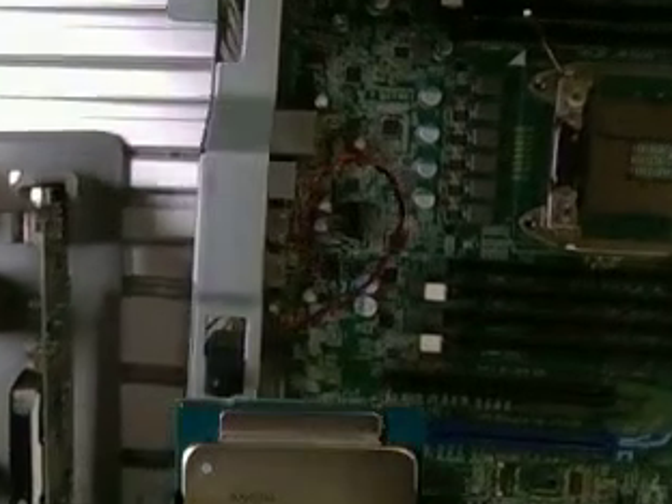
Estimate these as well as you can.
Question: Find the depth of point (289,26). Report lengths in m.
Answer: Roughly 0.357 metres from the viewpoint.

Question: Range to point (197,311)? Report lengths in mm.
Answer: Somewhere near 206 millimetres.

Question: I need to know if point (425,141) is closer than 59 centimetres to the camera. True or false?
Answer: True.

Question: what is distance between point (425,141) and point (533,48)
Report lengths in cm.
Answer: Estimated: 5.9 centimetres.

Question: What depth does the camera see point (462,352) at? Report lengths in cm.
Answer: Depth: 36.3 centimetres.

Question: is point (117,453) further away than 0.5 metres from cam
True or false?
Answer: False.

